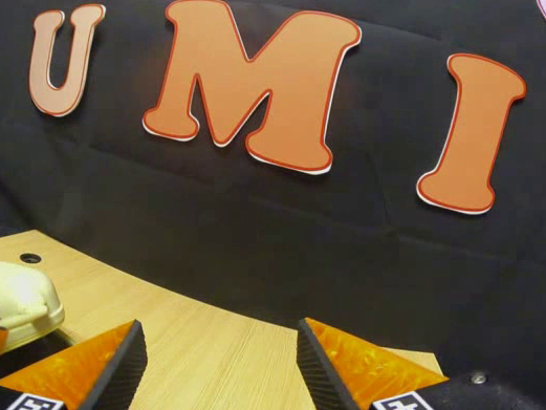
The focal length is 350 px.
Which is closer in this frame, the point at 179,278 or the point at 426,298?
the point at 426,298

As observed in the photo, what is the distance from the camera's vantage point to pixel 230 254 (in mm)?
658

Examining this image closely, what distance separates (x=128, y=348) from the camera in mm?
117

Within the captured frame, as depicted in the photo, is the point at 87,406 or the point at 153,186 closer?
the point at 87,406

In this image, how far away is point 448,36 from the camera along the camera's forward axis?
47.0cm

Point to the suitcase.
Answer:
(6, 292)

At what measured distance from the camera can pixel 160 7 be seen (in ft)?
1.79

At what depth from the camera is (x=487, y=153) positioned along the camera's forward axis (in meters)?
0.51

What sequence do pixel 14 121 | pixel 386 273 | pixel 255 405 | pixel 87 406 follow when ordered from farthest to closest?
pixel 14 121 > pixel 386 273 > pixel 255 405 > pixel 87 406

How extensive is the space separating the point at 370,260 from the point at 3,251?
0.83 m

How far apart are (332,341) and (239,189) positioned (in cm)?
49.8

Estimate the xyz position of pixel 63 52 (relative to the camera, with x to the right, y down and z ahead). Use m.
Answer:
(-0.462, -0.404, 0.614)

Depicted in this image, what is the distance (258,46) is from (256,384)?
64.1 cm

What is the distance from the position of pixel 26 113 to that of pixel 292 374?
903mm

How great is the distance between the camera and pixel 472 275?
57.7 centimetres

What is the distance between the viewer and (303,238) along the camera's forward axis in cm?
61.7

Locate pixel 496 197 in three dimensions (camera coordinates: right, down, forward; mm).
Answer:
(408, -13, 530)

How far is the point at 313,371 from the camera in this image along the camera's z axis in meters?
0.12
